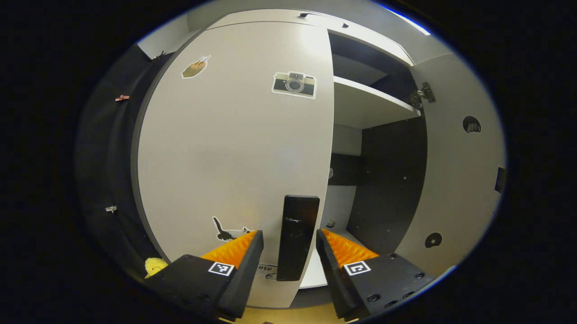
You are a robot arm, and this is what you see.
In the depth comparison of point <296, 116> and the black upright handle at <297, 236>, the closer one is the black upright handle at <297, 236>.
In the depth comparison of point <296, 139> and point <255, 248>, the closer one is point <255, 248>.
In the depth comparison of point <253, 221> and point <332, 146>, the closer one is point <253, 221>.
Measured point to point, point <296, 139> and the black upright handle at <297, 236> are 10.7 cm apart.
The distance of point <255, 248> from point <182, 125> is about 16.4 cm.
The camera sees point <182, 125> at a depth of 12.6 cm.
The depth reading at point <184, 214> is 13.1 cm.
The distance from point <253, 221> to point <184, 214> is 8.8 cm.
